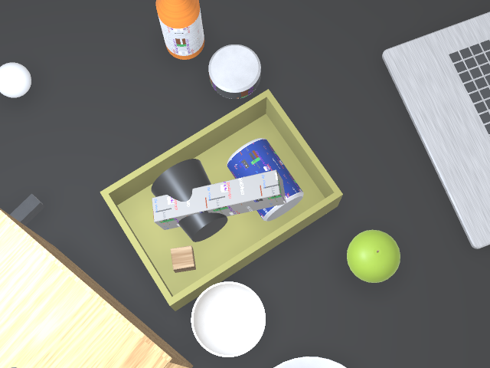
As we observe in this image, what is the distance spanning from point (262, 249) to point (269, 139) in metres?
0.193

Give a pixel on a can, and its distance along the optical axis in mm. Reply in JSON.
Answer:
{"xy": [234, 71], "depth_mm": 1178}

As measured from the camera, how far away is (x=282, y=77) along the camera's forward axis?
1.212 metres

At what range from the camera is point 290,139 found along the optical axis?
113.9 cm

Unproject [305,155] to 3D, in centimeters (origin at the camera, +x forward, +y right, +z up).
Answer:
(111.3, 9.1, 4.4)

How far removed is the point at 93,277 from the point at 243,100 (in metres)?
0.371

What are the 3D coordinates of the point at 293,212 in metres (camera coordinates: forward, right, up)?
(1.148, 0.076, -0.045)

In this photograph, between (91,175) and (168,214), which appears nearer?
(168,214)

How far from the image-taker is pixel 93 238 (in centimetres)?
114.4

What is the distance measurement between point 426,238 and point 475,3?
42.1 cm

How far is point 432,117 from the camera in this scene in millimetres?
1177

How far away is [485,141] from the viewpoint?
116.6 centimetres

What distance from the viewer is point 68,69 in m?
1.221

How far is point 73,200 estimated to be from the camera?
116.1 centimetres

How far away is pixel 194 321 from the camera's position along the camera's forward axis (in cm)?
108.0

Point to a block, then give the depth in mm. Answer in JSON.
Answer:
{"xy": [27, 210], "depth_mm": 1129}

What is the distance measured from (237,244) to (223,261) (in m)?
0.035

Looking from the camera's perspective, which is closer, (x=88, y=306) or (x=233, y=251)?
(x=88, y=306)

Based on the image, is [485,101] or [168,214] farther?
[485,101]
